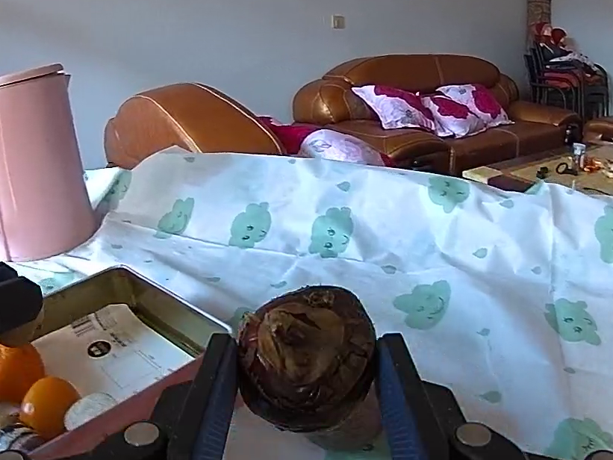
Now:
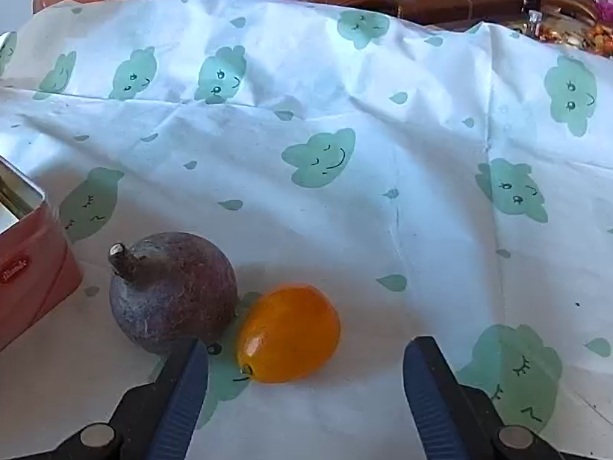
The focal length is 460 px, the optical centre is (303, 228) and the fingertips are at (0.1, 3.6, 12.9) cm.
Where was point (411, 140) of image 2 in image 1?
[492, 287]
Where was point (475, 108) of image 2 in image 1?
[541, 258]
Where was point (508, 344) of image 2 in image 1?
[578, 430]
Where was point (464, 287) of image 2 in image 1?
[543, 395]
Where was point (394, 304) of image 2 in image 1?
[494, 411]
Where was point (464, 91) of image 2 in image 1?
[531, 245]
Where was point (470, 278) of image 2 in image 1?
[547, 389]
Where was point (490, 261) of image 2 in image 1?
[560, 376]
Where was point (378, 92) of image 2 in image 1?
[463, 249]
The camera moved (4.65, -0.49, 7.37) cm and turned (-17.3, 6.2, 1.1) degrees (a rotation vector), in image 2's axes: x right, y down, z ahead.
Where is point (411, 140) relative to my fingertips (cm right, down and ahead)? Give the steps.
Match in image 1: (492, 287)
Lens distortion: too large to triangulate
Depth ≈ 29.1 cm
Right of the camera ≈ 7.0 cm
Down from the camera ≈ -5.8 cm
From the fingertips = (right, down, depth) - fingertips = (7.0, -5.8, 29.1) - (0.1, 3.6, 12.9) = (6.9, -9.4, 16.2) cm
Between the fingers? no
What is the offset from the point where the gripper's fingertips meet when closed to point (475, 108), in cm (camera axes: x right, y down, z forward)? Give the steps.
Match in image 1: (541, 258)
Lens distortion: too large to triangulate
Depth ≈ 31.4 cm
Right of the camera ≈ 12.7 cm
Down from the camera ≈ -8.9 cm
From the fingertips = (right, down, depth) - fingertips = (12.7, -8.9, 31.4) - (0.1, 3.6, 12.9) = (12.6, -12.5, 18.5) cm
Between the fingers? no
